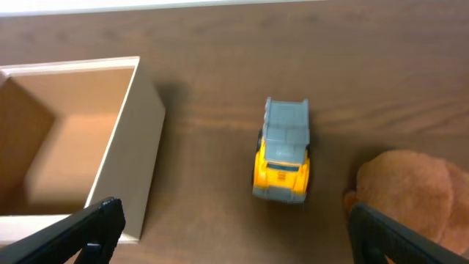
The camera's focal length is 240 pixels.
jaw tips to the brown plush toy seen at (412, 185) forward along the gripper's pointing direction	0.085 m
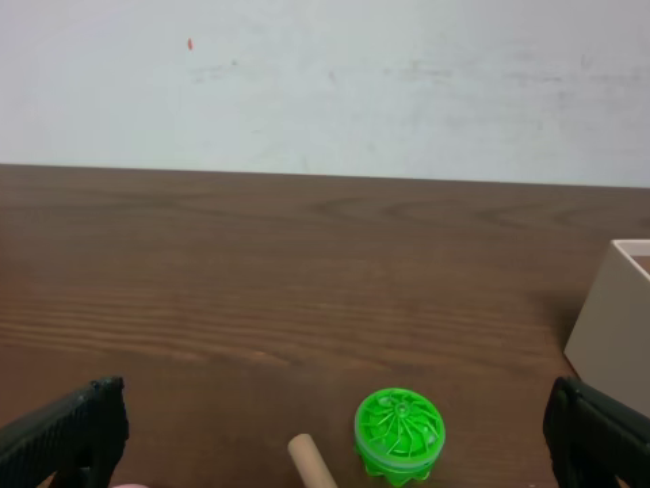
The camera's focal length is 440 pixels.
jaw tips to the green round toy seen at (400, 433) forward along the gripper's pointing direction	0.101 m
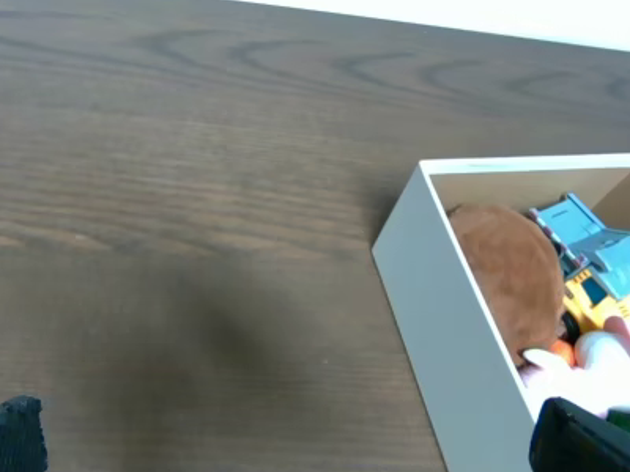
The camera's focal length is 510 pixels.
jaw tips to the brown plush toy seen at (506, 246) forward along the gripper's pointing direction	0.215 m
